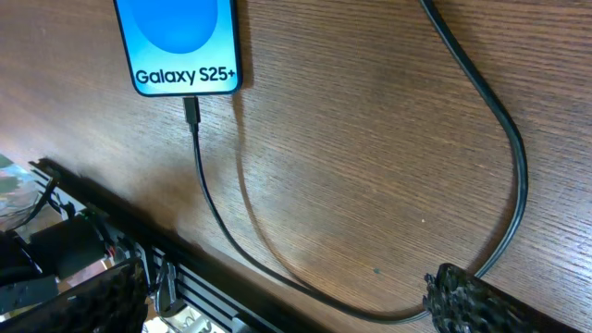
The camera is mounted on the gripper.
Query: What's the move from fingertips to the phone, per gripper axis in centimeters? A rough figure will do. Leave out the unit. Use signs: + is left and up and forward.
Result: 8, 7, 14
